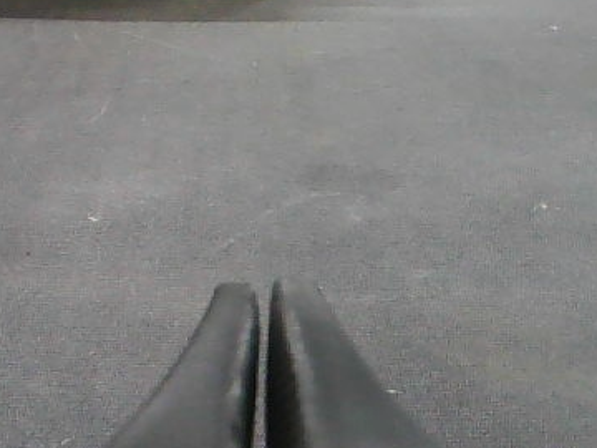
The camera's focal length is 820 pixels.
- Need to know if pixel <566, 163> is further from the camera than pixel <468, 95>. Write 1 for yes and 0 for no.
= 0
- Which of these is closer to the viewer: pixel <564, 62> or pixel <55, 201>?
= pixel <55, 201>
- Depth estimate for pixel <554, 302>, please. [centimeters] Number only.
= 43.4
- What distance is pixel <123, 143> from the camera at? [centimeters] Number only.
= 59.1
- please estimate depth for pixel <17, 188>
[centimeters] Number only.
= 52.6
- How much distance lies between pixel <566, 163> and pixel <554, 302>, point to point? [centimeters] Number only.
= 17.6
